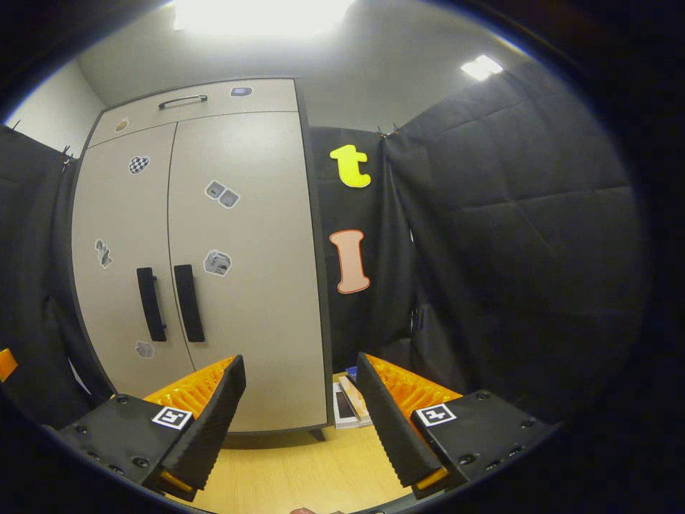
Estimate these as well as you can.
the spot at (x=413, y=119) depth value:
0.922 metres
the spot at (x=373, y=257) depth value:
1.108 metres
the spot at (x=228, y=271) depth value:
0.339 metres
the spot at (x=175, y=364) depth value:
0.298 metres
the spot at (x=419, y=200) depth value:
1.006 metres
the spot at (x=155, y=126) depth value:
0.275 metres
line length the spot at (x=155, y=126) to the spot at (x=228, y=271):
0.394 metres
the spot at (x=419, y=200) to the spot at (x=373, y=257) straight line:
0.383 metres
